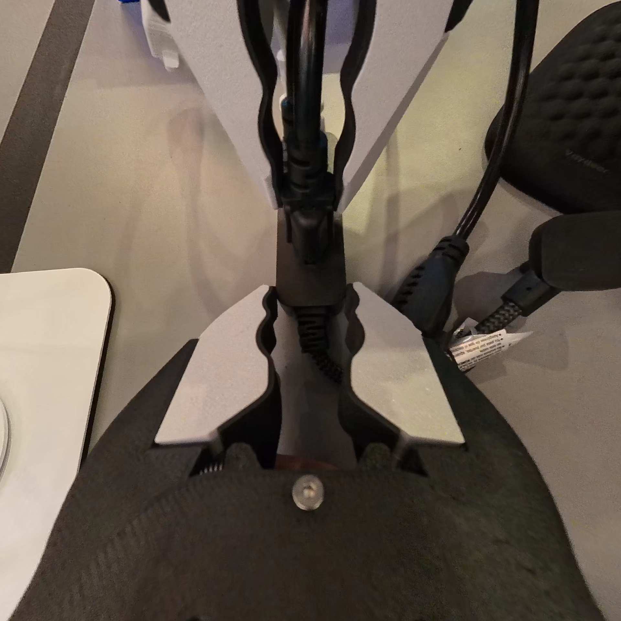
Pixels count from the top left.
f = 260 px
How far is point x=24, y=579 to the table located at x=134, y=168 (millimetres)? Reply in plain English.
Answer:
The actual distance between point x=24, y=579 and the table located at x=134, y=168 is close to 256 mm.
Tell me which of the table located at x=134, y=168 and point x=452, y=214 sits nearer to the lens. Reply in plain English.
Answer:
Between the table located at x=134, y=168 and point x=452, y=214, the one more in the foreground is point x=452, y=214.
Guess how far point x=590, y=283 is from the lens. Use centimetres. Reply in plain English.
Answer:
Point x=590, y=283 lies at roughly 11.3 cm from the camera.
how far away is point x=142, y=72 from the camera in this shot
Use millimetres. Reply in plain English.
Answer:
The camera sees point x=142, y=72 at a depth of 237 mm.
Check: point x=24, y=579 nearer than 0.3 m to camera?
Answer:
Yes
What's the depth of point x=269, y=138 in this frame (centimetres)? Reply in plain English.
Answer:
Seen from the camera, point x=269, y=138 lies at a depth of 9.2 cm.
